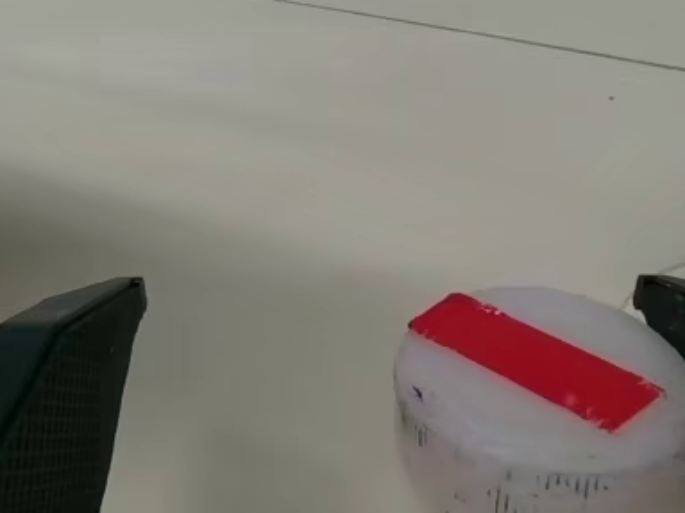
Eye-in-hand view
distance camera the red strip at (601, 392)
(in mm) About 79mm
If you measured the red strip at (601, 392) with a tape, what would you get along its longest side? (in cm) About 2.8cm
